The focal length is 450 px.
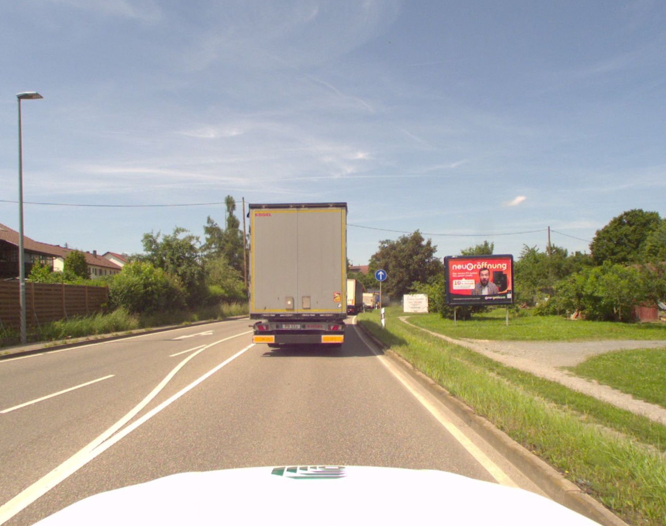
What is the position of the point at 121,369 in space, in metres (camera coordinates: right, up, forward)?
(-4.65, -2.31, 9.43)

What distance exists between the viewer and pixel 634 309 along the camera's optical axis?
92.6 feet

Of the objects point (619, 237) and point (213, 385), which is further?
point (619, 237)

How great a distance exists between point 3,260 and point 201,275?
23.5m

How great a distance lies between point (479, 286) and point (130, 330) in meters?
18.8

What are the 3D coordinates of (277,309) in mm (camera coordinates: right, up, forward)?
(-1488, -1202, 11597)

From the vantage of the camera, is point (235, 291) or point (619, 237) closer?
point (235, 291)

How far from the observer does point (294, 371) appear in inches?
364

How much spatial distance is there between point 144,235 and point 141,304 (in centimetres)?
794

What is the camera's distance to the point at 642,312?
2920 centimetres

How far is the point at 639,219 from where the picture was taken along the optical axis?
64.8 meters

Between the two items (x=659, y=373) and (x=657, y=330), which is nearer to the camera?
(x=659, y=373)

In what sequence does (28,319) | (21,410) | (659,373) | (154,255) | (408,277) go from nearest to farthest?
(21,410)
(659,373)
(28,319)
(154,255)
(408,277)

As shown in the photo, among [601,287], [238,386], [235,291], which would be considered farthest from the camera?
[235,291]

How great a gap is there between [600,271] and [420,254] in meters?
22.0

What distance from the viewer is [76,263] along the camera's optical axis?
55735 mm

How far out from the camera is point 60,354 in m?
12.1

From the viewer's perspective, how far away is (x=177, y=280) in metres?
26.8

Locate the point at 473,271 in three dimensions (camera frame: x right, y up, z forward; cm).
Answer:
(785, -53, 2649)

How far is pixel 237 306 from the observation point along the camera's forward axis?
1509 inches

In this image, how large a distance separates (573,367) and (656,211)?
2576 inches

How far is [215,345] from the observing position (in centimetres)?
1456

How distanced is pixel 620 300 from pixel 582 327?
8.72 ft
